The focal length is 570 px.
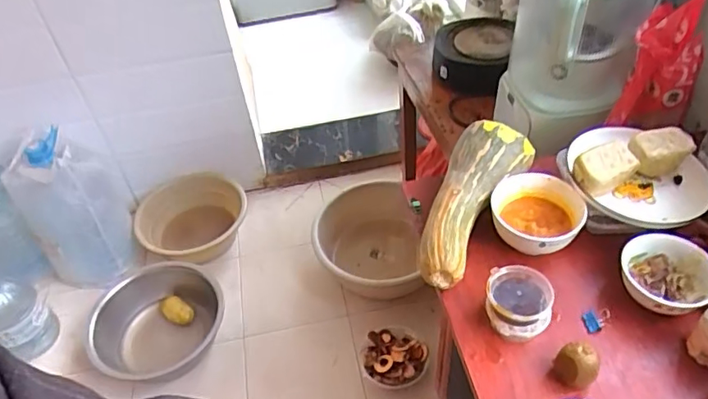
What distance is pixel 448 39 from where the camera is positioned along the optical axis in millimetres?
1268

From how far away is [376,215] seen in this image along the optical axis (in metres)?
1.677

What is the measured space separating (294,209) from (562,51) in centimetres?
109.1

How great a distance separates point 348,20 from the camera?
7.864 ft

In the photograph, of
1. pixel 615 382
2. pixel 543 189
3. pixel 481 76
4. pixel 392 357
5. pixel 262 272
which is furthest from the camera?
pixel 262 272

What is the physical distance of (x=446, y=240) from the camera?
0.740 meters

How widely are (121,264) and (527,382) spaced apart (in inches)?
59.49

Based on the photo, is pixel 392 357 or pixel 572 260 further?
pixel 392 357

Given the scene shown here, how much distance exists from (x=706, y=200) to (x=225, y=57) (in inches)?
41.48

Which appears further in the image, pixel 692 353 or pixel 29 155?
pixel 29 155

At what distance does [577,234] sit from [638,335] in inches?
5.82

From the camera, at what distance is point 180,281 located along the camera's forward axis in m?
1.568

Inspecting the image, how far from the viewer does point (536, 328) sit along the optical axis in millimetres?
685

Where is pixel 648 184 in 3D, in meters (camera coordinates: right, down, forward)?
(0.418, -0.021, 0.797)

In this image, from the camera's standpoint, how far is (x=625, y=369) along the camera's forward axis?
0.669m

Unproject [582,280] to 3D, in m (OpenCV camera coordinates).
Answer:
(0.303, 0.107, 0.745)

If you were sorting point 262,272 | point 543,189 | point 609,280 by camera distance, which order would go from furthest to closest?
1. point 262,272
2. point 543,189
3. point 609,280

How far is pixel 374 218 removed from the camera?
66.32 inches

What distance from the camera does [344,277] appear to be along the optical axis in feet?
5.164

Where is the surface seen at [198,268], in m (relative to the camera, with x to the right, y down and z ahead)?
(-0.441, 0.196, 1.602)

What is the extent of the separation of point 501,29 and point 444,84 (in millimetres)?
202

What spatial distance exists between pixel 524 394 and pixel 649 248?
254mm
